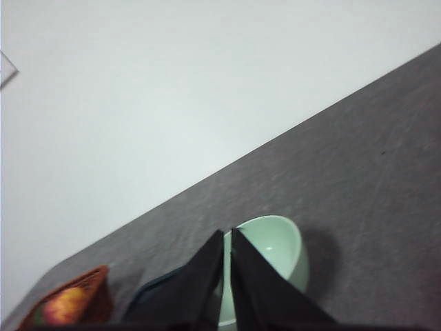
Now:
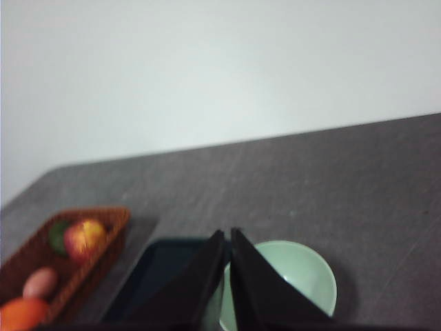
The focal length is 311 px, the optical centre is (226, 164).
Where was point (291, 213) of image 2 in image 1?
[264, 208]
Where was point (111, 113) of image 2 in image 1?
[86, 192]
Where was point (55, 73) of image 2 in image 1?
[25, 172]
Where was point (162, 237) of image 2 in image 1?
[147, 282]
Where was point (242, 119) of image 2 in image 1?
[205, 152]
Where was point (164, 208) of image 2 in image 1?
[148, 257]
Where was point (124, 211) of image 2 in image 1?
[102, 267]
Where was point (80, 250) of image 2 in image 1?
[60, 318]
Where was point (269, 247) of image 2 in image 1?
hidden
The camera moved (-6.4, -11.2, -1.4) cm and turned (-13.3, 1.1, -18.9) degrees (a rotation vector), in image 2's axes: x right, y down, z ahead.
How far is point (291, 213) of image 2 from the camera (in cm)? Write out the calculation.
Same point in image 1: (264, 208)
Lens distortion: small
With the camera's turn undone = (264, 208) rotated by (13.3, -1.1, 18.9) degrees = (253, 146)
Shift in y = 146 - 213 = -67 px
Pixels from centre = 146 - 164 = -18 px
Depth = (focal length * move down - pixels from centre * move ahead) / shift = (311 * (-11.2) - (-18) * (-1.4)) / (-67) = (-3483.2 - 25.2) / (-67) = -3508.4 / (-67) = 52.4 cm
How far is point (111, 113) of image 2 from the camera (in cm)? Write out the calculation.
Same point in image 1: (86, 192)
Lens distortion: small
With the camera's turn undone = (86, 192) rotated by (13.3, -1.1, 18.9) degrees = (86, 71)
Shift in y = 71 - 113 = -42 px
Pixels from centre = 71 - 164 = -93 px
Depth = (focal length * move down - pixels from centre * move ahead) / shift = (311 * (-11.2) - (-93) * (-1.4)) / (-42) = (-3483.2 - 130.2) / (-42) = -3613.4 / (-42) = 86.0 cm
